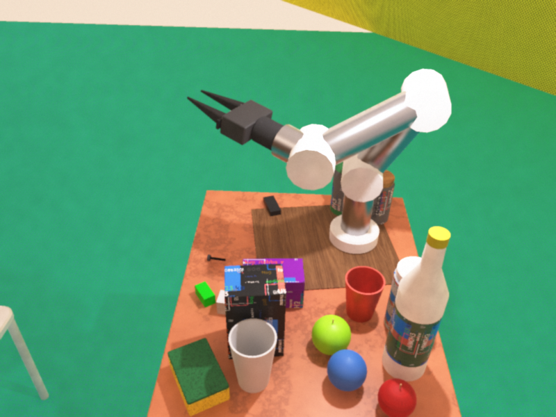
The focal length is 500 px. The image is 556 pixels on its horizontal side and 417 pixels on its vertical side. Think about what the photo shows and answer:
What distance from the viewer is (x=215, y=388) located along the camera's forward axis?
2.626ft

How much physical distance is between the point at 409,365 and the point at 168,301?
155.5 cm

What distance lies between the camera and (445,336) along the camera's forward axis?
209.3cm

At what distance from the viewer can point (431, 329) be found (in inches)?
30.77

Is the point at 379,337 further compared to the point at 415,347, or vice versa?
the point at 379,337

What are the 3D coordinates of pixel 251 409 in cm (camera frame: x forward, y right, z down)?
(81.6, -4.4, 32.7)

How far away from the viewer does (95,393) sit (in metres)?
1.852

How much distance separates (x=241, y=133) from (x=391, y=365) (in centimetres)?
48.8

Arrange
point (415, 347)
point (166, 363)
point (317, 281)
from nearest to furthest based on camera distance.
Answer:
point (415, 347) < point (166, 363) < point (317, 281)

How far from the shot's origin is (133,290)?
7.425 ft

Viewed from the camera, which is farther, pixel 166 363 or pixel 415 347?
pixel 166 363

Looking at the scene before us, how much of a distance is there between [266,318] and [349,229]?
1.152 ft

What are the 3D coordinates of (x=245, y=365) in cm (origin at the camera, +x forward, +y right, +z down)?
(78.0, -5.0, 24.4)

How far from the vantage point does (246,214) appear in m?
1.224

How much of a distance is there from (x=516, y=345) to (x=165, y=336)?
56.94 inches

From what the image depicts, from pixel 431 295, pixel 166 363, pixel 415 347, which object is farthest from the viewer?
pixel 166 363

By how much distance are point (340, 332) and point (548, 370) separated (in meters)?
1.516

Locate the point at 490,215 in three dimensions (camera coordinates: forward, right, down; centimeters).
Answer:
(275.8, 116.9, 3.6)

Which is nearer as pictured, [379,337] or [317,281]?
[379,337]

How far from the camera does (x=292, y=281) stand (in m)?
0.943

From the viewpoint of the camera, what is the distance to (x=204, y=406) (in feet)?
2.639

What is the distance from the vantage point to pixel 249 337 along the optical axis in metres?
0.839

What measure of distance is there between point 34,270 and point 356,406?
6.532ft
